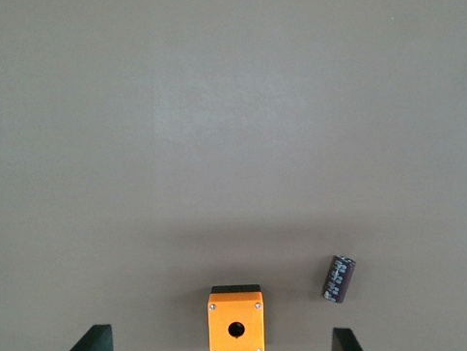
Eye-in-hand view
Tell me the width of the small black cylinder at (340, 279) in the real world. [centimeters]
3 cm or so.
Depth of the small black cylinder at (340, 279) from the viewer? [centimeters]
Estimated at 52 cm.
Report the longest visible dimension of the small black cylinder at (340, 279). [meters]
My estimate is 0.07 m.
